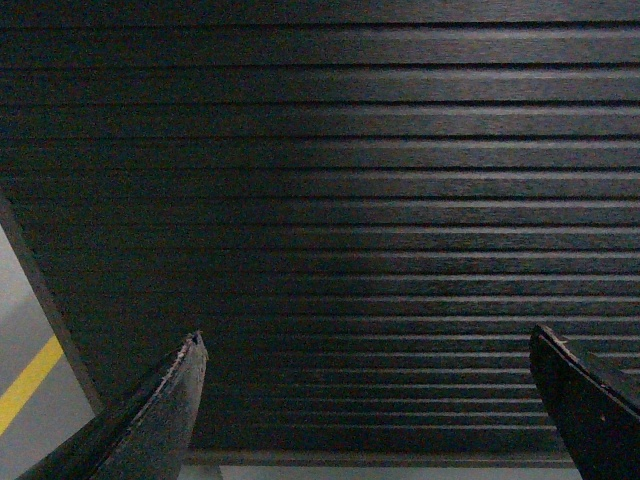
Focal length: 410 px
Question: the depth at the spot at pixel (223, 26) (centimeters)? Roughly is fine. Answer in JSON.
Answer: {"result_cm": 24}

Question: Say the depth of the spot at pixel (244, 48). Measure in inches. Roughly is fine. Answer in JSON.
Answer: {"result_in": 10}

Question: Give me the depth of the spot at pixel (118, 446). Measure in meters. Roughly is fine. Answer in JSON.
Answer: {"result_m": 0.07}

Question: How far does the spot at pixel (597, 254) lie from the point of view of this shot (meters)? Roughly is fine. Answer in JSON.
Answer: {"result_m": 0.32}

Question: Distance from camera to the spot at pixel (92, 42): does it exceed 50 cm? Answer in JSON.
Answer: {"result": false}

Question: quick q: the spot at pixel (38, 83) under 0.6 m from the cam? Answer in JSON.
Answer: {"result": true}

